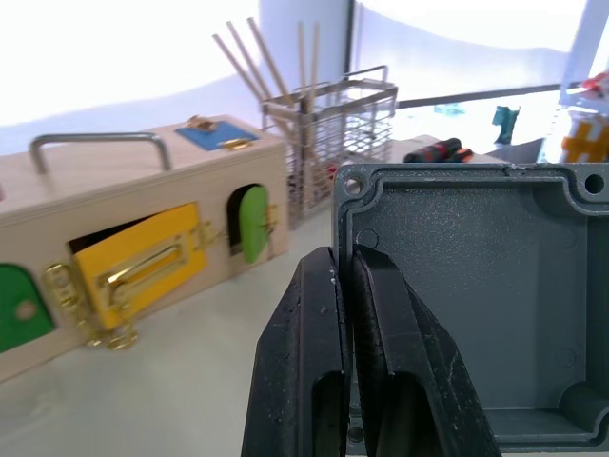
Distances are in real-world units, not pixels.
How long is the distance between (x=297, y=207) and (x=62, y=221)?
25.8 cm

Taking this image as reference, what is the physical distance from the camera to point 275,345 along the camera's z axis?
2.56 inches

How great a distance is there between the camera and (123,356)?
31.1 cm

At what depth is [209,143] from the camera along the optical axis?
349mm

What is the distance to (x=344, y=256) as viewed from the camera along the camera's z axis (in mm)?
94

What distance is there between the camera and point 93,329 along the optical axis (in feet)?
0.988

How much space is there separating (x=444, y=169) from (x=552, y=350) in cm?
6.6

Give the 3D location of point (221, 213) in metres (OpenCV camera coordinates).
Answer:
(-0.075, -0.012, 0.335)

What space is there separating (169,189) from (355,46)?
869mm

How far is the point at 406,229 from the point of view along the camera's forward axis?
10.5 centimetres

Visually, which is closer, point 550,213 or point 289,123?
point 550,213

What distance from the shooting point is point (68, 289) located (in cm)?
26.7

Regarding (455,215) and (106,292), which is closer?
(455,215)

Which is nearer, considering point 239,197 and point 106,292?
point 106,292

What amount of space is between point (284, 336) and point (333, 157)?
409mm

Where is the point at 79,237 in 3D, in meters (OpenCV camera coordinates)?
(-0.160, 0.007, 0.264)

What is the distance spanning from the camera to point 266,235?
37.8cm

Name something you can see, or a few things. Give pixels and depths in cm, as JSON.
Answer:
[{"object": "lid", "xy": [476, 286], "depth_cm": 10.9}]
